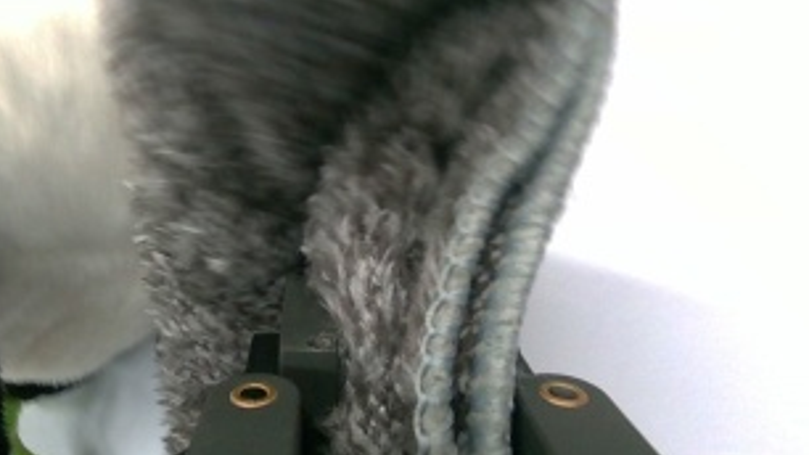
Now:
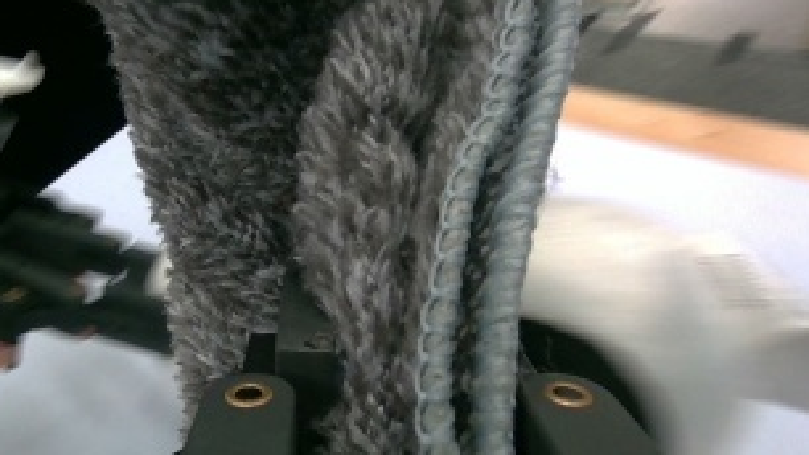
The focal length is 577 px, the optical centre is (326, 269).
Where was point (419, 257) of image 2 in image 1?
moved
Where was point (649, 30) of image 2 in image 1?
out of view
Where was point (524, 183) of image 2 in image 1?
moved
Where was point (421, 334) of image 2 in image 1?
moved
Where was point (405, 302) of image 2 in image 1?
moved
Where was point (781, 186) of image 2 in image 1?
out of view
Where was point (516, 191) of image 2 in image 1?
moved
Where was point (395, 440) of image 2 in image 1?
moved
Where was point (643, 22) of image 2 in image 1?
out of view
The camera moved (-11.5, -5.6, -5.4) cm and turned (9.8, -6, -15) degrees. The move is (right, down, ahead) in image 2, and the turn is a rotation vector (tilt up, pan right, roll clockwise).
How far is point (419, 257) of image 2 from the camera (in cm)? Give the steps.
Same point in image 1: it moved, so can't triangulate
Depth by eye ≈ 7.8 cm
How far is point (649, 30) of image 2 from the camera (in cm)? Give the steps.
Same point in image 1: out of view, so can't triangulate
Depth by eye ≈ 152.7 cm
